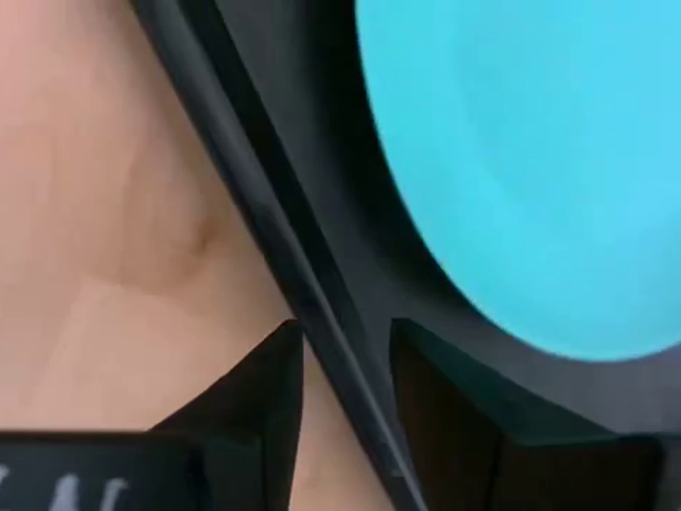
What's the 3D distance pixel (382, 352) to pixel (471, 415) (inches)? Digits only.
3.3
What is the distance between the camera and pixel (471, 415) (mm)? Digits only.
66
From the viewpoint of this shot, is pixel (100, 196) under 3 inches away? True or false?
false
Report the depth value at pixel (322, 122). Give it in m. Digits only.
0.124
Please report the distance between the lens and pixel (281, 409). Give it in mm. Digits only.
69
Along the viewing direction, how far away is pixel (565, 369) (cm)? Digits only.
20.5
